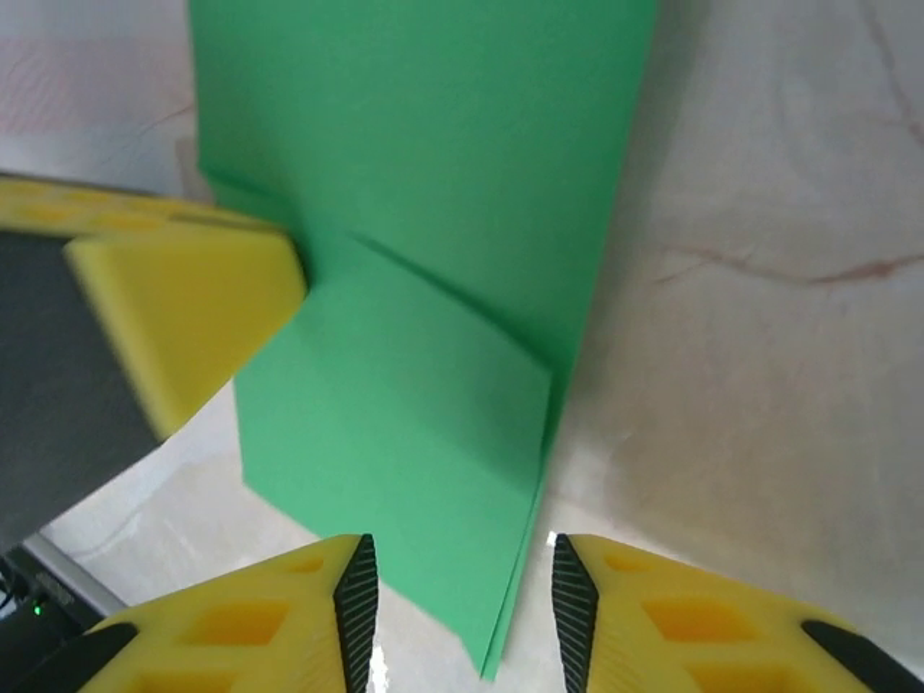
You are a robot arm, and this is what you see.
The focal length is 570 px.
Q: How far should you strafe to line up with the green sheet located at 435,143? In millimeters, please. A rough figure will do.
A: 5 millimeters left
Q: Would the hand remain short of the green sheet located at 435,143 following a 50 millimeters forward move along its axis? Yes or no?
A: no
Q: How far up or down in the gripper frame must the TCP shift to be aligned with the green sheet located at 435,143? In millimeters, please. A rough figure will do.
A: 62 millimeters up
